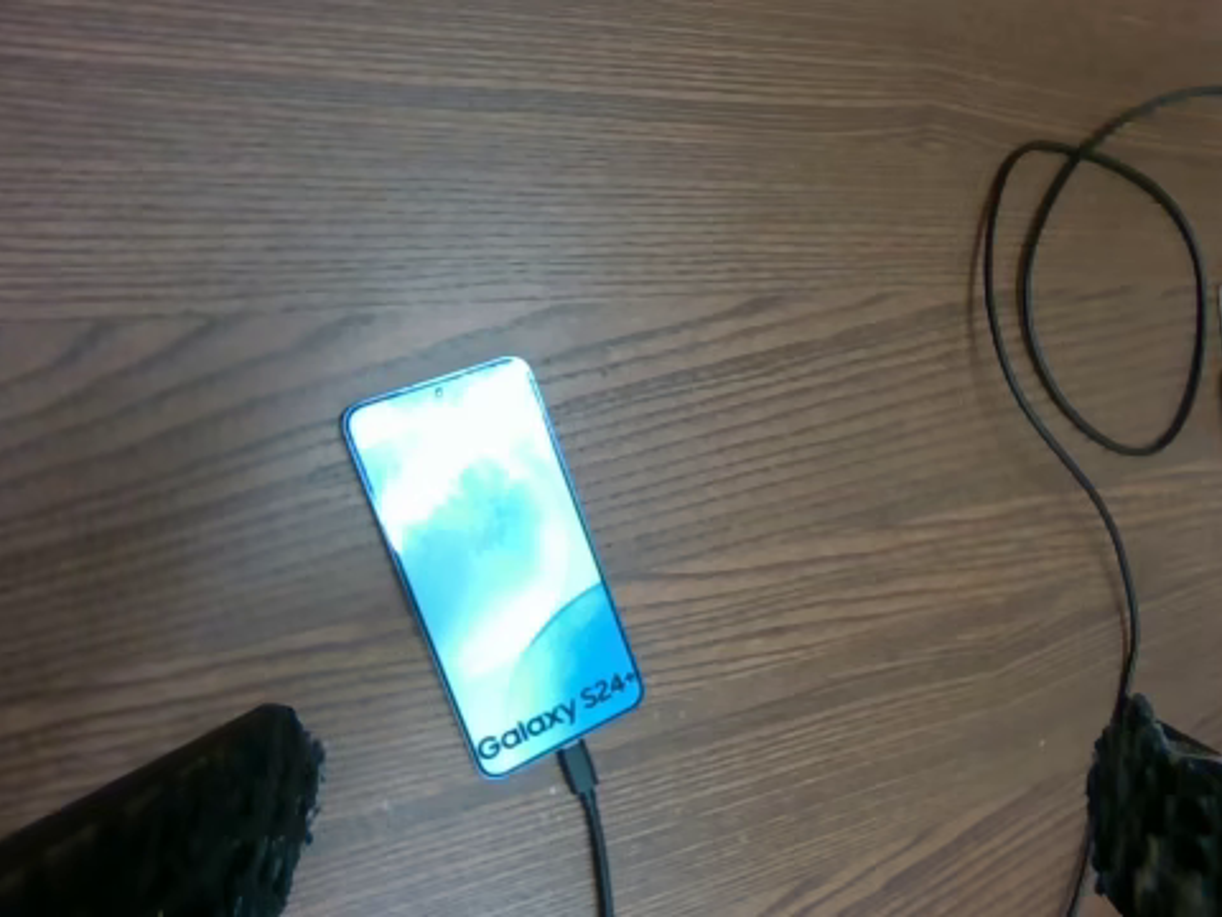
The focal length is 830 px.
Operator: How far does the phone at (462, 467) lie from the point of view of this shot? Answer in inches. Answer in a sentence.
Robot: The range from the camera to the phone at (462, 467) is 12.8 in.
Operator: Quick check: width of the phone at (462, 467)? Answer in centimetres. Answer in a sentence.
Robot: From the image, the width of the phone at (462, 467) is estimated at 7.4 cm.
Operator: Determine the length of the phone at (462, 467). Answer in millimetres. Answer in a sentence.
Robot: The object referred to as the phone at (462, 467) is roughly 157 mm long.
